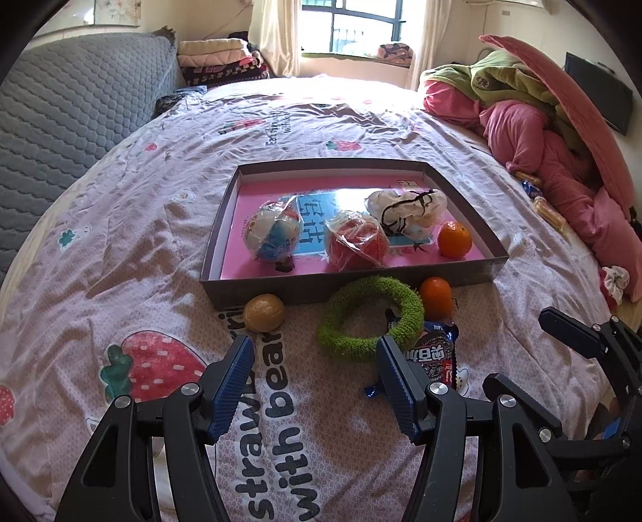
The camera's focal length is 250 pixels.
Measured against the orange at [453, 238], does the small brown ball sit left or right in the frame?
left

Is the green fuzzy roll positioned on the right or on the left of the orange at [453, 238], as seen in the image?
left

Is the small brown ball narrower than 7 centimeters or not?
yes

